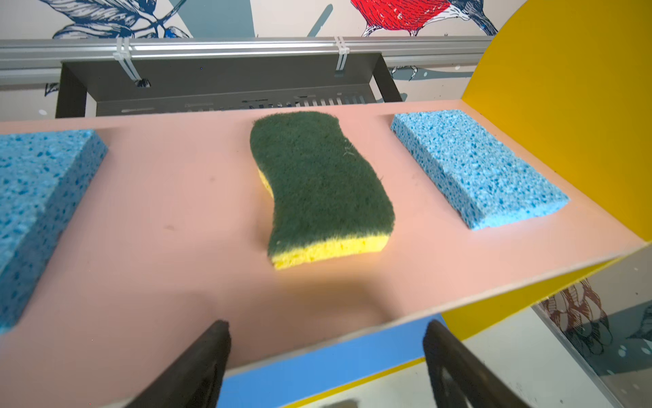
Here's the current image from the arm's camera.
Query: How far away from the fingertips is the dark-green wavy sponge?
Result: 2.8 inches.
